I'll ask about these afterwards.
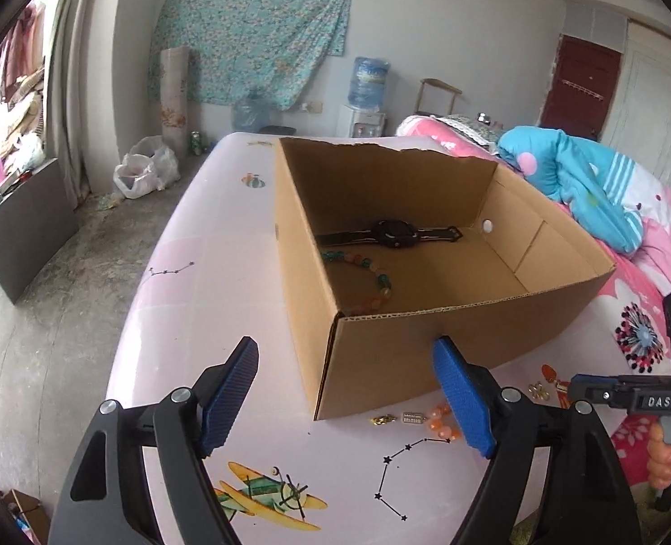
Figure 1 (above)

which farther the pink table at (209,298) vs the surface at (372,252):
the surface at (372,252)
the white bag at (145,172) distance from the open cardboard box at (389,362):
59.9 inches
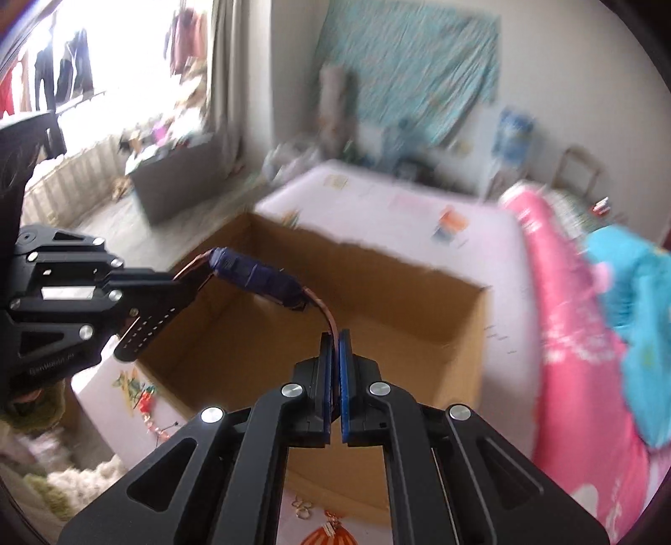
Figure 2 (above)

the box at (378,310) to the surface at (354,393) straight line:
9.9 inches
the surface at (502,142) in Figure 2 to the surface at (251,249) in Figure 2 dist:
70.7 inches
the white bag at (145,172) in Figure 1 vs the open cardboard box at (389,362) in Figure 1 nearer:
the open cardboard box
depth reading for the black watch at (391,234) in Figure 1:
12.3 inches
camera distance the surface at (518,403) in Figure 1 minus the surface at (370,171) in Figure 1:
-9.1 inches
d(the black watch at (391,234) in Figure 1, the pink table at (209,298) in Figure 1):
8.1 inches
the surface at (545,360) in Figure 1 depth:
8.6 inches
